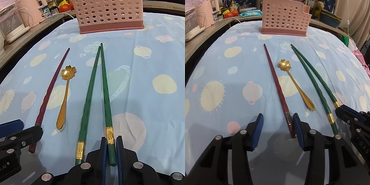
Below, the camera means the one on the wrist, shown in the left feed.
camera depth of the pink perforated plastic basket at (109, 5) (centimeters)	26.8
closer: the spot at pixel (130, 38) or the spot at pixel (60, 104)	spot at pixel (60, 104)
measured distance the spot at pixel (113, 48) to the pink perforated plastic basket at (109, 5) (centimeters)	14.3
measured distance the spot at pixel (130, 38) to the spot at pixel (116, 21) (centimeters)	8.8
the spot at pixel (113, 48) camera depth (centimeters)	23.8
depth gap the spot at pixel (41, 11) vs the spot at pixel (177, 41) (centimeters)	42.7
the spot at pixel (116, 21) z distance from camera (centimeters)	29.8
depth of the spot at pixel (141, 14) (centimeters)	27.4
